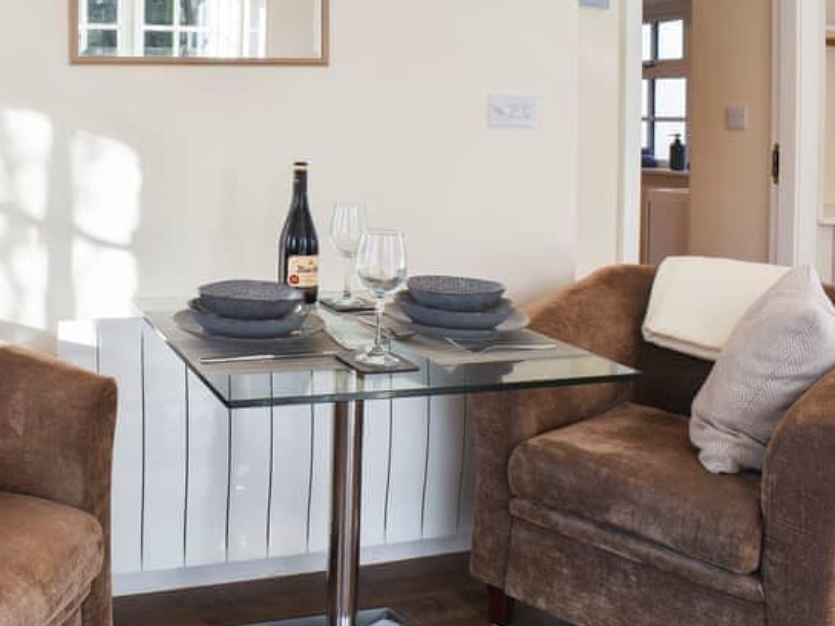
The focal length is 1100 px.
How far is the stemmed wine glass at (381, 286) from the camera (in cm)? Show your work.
Edges: (383, 229), (383, 367)
Real size: about 23.8 cm
Size in the image = 367 - 229 = 138 px
Depth = focal length * real size / size in the image = 1100 * 23.8 / 138 = 189.7 cm
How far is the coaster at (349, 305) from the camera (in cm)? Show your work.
Edges: (319, 304), (373, 305)
Real size: about 11.9 cm
Size in the image = sqrt((373 - 319)^2 + (305 - 304)^2) = 54 px
Depth = focal length * real size / size in the image = 1100 * 11.9 / 54 = 242.4 cm
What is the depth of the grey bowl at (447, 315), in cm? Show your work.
Edges: (395, 304), (514, 311)
Real size: about 22.7 cm
Size in the image = sqrt((514 - 395)^2 + (311 - 304)^2) = 119 px
Depth = focal length * real size / size in the image = 1100 * 22.7 / 119 = 209.8 cm
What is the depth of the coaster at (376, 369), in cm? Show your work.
Edges: (335, 358), (418, 369)
Real size: about 13.7 cm
Size in the image = sqrt((418 - 335)^2 + (369 - 358)^2) = 84 px
Depth = focal length * real size / size in the image = 1100 * 13.7 / 84 = 179.4 cm
